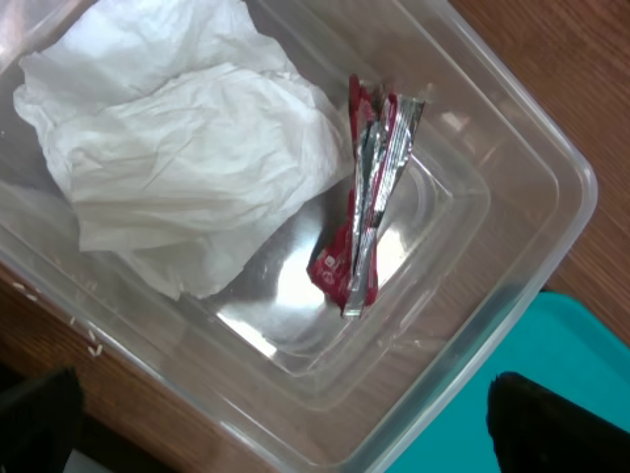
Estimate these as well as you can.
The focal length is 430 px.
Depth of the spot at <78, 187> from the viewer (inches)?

8.1 in

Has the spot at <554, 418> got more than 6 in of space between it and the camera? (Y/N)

N

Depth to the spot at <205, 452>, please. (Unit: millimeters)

270 mm

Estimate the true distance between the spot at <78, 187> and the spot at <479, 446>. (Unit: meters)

0.312 m

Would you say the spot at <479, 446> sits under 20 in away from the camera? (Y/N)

Y

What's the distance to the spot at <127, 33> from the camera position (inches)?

8.9 in

